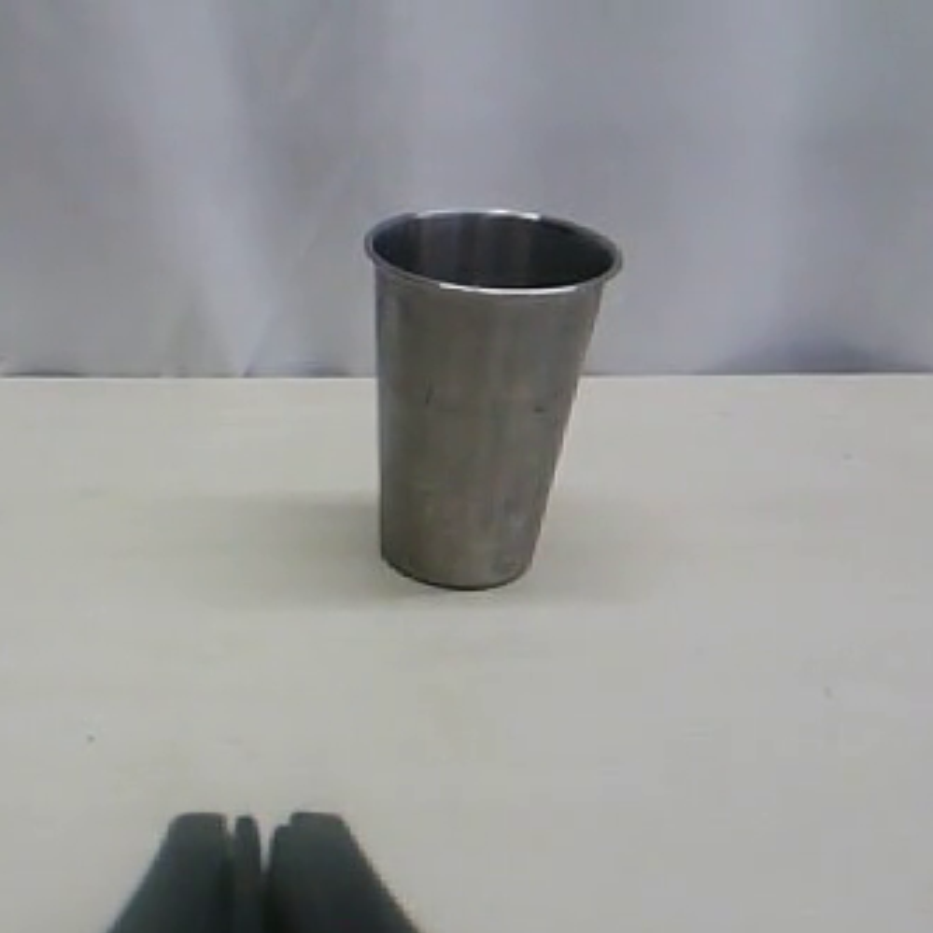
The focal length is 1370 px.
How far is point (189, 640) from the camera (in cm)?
47.6
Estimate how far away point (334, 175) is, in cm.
61.0
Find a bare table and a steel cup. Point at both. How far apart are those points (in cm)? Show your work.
Bare table: at (847, 844), depth ≈ 39.7 cm
Steel cup: at (486, 393), depth ≈ 46.3 cm
Gap across the image ≈ 16.8 cm
Depth gap = 46.3 - 39.7 = 6.6 cm
Total distance = √(gap across the image² + depth gap²) = √(16.8² + 6.6²) = 18.0 cm
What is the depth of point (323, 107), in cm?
59.2
